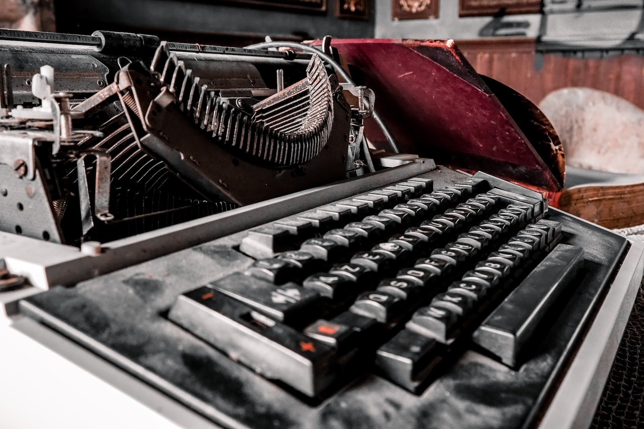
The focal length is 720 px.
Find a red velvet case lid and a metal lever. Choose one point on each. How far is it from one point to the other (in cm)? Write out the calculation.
Red velvet case lid: at (444, 109), depth ≈ 51.2 cm
Metal lever: at (98, 189), depth ≈ 27.9 cm
Gap across the image ≈ 18.5 cm
Depth gap = 51.2 - 27.9 = 23.3 cm
Distance = √(gap across the image² + depth gap²) = √(18.5² + 23.3²) = 29.8 cm
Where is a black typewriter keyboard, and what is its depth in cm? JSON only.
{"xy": [387, 287], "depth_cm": 24.5}
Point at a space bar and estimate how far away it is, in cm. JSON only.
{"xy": [529, 305], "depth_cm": 25.1}
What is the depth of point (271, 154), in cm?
34.1
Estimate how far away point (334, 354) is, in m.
0.209
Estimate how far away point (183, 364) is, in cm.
20.8
